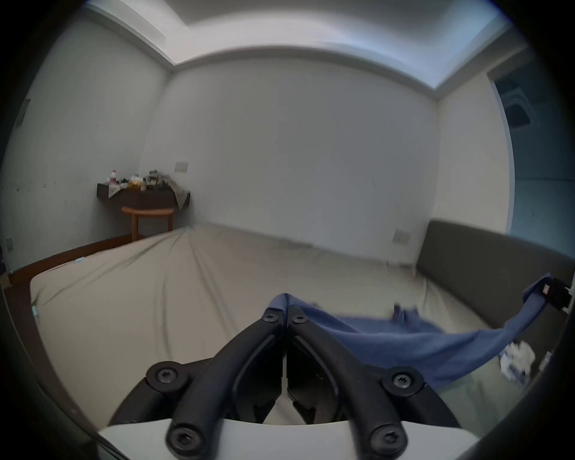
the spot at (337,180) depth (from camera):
131 cm
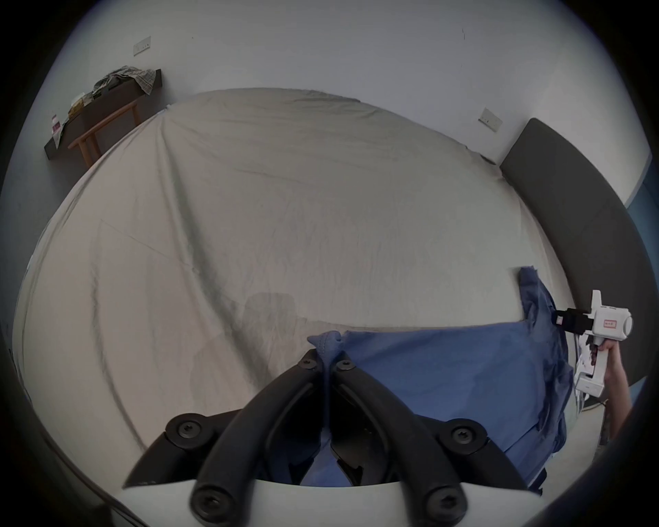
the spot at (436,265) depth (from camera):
28 cm
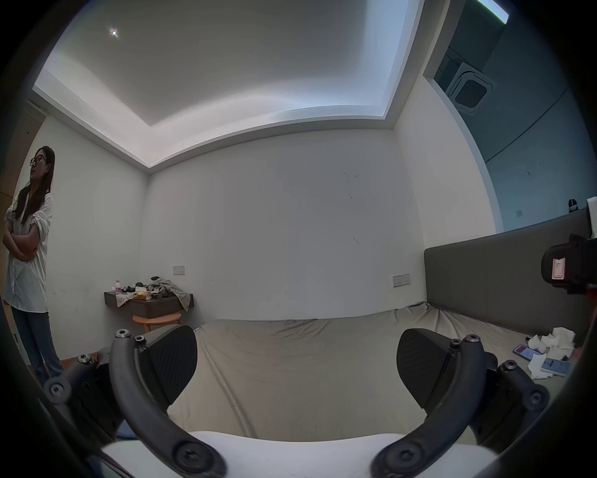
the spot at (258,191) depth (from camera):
163 cm
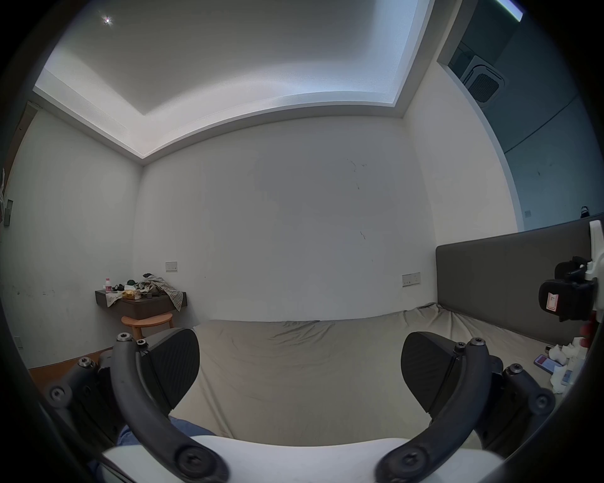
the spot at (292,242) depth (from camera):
140 cm
